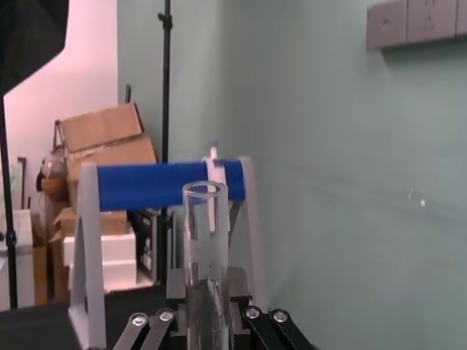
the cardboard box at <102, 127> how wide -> 154 millimeters
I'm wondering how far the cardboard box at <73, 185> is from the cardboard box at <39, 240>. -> 636 millimeters
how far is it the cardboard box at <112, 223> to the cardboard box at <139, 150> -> 347 millimeters
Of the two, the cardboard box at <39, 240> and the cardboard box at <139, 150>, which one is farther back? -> the cardboard box at <39, 240>
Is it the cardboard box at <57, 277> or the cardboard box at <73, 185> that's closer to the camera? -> the cardboard box at <73, 185>
